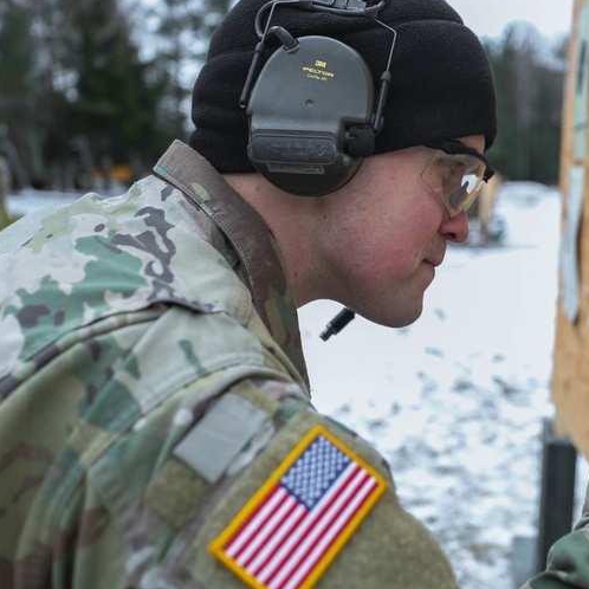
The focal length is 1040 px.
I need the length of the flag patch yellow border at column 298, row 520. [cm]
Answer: 8.9 cm
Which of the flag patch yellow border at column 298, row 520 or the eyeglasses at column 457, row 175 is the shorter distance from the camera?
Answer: the flag patch yellow border
